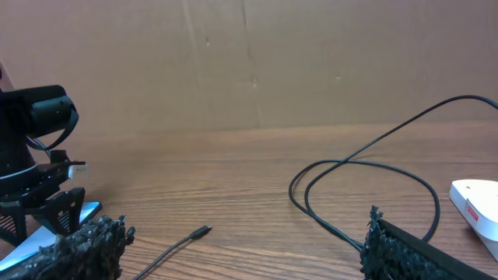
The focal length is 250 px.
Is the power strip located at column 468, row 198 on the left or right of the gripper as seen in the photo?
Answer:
Right.
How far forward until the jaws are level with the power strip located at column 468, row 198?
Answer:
Approx. 6.1 inches.
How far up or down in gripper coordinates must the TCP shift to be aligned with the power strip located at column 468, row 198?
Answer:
4.1 inches down.
